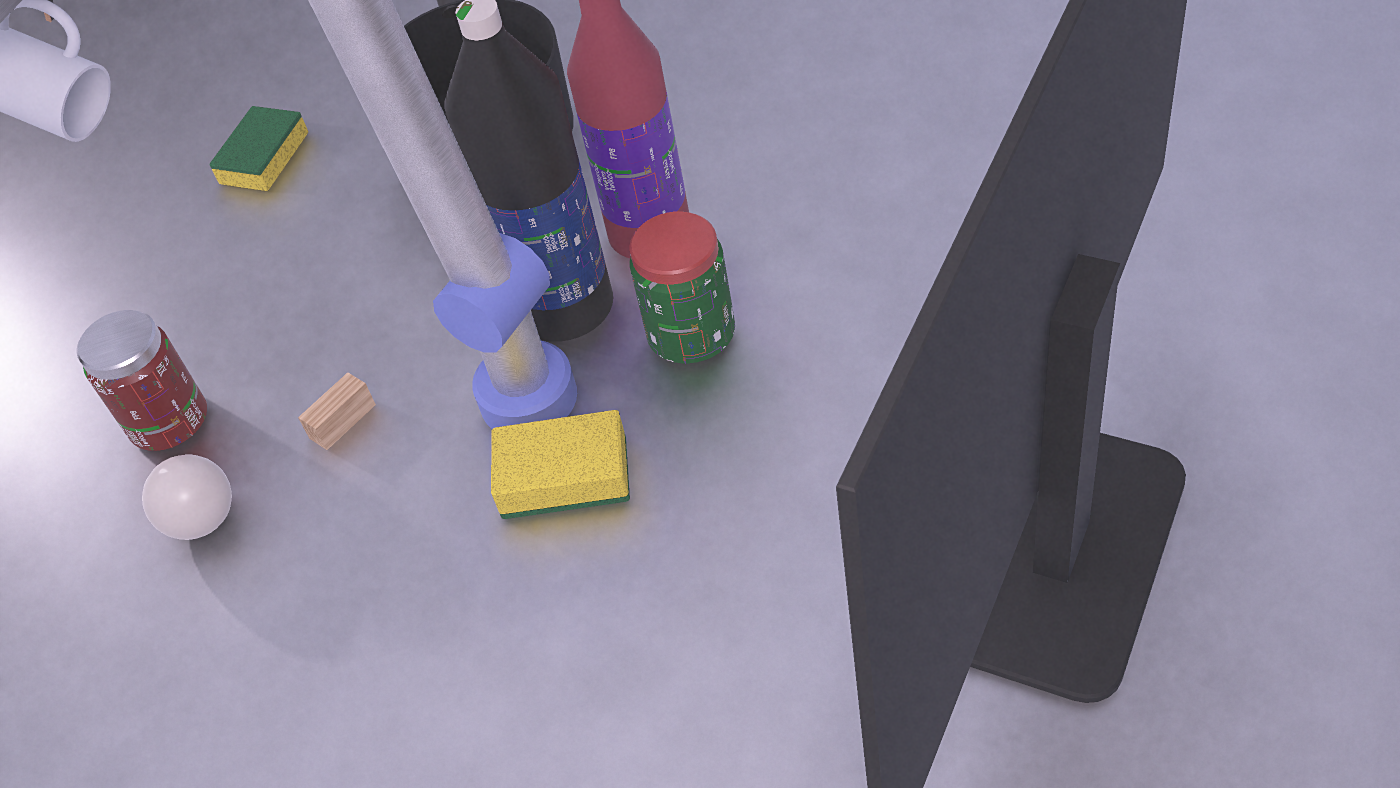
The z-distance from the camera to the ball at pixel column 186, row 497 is 116.1 cm.
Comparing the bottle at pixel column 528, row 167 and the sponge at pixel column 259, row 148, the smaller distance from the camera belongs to the bottle.
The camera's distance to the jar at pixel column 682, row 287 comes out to 118.3 cm.
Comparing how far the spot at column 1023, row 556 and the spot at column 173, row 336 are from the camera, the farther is the spot at column 173, row 336.
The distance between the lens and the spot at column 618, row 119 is 121.4 cm.
